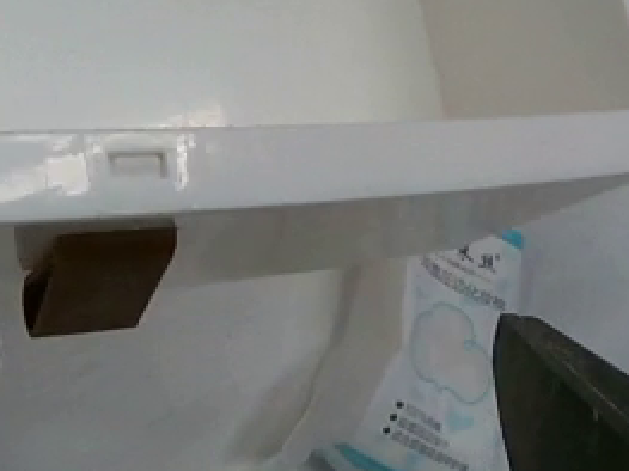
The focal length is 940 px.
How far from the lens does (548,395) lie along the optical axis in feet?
0.40

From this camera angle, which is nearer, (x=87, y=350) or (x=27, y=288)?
(x=27, y=288)

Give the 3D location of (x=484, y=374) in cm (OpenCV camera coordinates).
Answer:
(6.8, 5.6, 38.5)

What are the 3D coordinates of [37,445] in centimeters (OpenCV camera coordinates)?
(-10.0, 7.6, 33.5)

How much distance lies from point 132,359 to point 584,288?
0.24 m

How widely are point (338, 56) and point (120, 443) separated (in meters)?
0.18

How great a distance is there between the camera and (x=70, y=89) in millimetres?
208

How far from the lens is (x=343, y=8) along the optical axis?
0.25 meters

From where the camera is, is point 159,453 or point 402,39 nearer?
point 402,39

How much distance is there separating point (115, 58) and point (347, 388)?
18.4 cm

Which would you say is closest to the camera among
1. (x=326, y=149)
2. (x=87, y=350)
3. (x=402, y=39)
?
(x=326, y=149)

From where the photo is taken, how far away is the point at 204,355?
14.72 inches

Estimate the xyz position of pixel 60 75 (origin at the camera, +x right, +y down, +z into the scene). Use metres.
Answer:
(-0.057, -0.036, 0.207)

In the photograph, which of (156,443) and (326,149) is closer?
(326,149)

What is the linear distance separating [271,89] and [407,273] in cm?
15.6

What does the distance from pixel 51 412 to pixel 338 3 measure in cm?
18.7

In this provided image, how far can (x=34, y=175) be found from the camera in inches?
5.26

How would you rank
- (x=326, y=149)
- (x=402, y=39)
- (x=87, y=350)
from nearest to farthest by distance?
(x=326, y=149) → (x=402, y=39) → (x=87, y=350)

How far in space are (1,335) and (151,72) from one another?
0.16 meters

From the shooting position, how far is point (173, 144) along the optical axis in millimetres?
145

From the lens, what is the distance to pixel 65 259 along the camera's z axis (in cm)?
15.0

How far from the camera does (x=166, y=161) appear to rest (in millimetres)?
144

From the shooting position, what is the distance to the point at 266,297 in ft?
1.29
